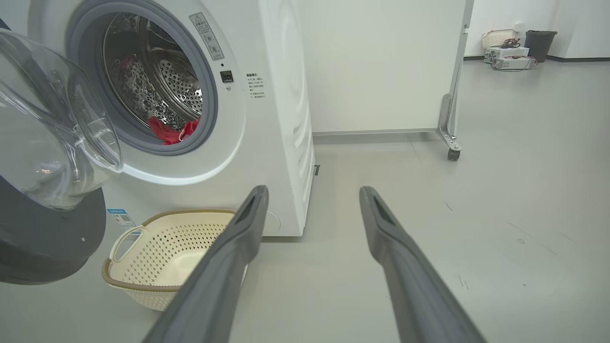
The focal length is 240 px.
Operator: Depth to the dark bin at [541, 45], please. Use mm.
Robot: 2073
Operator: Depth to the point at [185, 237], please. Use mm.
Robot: 674
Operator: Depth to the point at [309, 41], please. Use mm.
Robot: 903
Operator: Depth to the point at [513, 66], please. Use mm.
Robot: 2110
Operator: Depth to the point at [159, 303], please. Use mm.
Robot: 498
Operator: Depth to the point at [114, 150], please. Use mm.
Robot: 395
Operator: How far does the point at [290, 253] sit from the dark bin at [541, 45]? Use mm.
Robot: 3106
